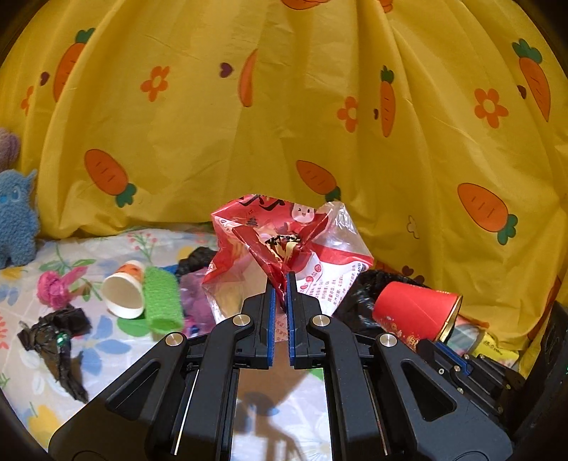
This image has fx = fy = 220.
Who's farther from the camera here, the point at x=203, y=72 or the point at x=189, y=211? The point at x=189, y=211.
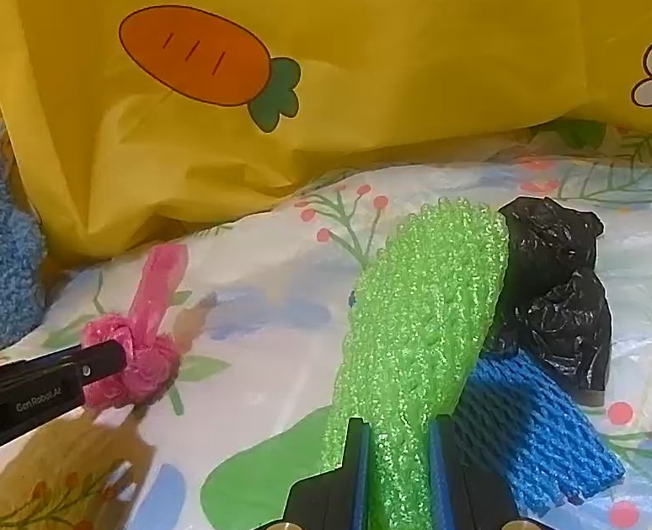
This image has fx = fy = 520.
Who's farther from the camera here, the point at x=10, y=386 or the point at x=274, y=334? The point at x=274, y=334.
